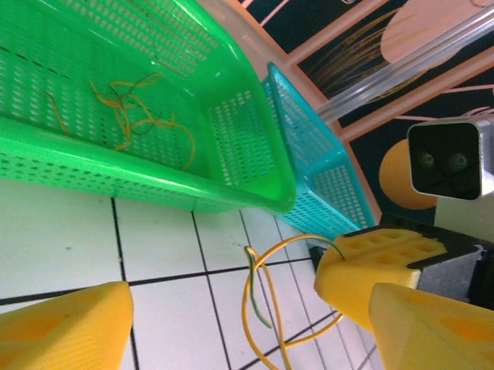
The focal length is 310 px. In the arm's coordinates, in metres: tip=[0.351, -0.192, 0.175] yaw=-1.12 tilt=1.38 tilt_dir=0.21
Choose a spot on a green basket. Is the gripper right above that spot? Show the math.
Green basket: pixel (60, 45)
Going straight down, the gripper lands: below the picture
Error right in the picture ≈ -0.102 m
Error up in the picture ≈ 0.258 m
Picture right, in the arm's axes = (cos(yaw), sin(yaw)) = (cos(-1.12), sin(-1.12)) = (0.436, -0.900)
Picture up, in the arm's axes = (-sin(yaw), cos(yaw)) = (0.900, 0.436)
Move = error right * picture right + error up * picture up = -0.102 * (0.436, -0.900) + 0.258 * (0.900, 0.436) = (0.188, 0.204) m
New position = tip + move = (0.351, -0.192) + (0.188, 0.204) = (0.539, 0.012) m
Length of the move = sqrt(0.188^2 + 0.204^2) = 0.277 m
Lined up (within 0.02 m)? 0.277 >= 0.02, so no
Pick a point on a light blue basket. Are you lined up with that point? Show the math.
Light blue basket: pixel (338, 216)
Going straight down, the gripper lands: below the picture
Error right in the picture ≈ 0.286 m
Error up in the picture ≈ 0.254 m
Picture right, in the arm's axes = (cos(yaw), sin(yaw)) = (cos(-1.12), sin(-1.12)) = (0.436, -0.900)
Picture up, in the arm's axes = (-sin(yaw), cos(yaw)) = (0.900, 0.436)
Move = error right * picture right + error up * picture up = 0.286 * (0.436, -0.900) + 0.254 * (0.900, 0.436) = (0.353, -0.147) m
New position = tip + move = (0.351, -0.192) + (0.353, -0.147) = (0.704, -0.339) m
Length of the move = sqrt(0.353^2 + (-0.147)^2) = 0.382 m
Lined up (within 0.02 m)? 0.382 >= 0.02, so no
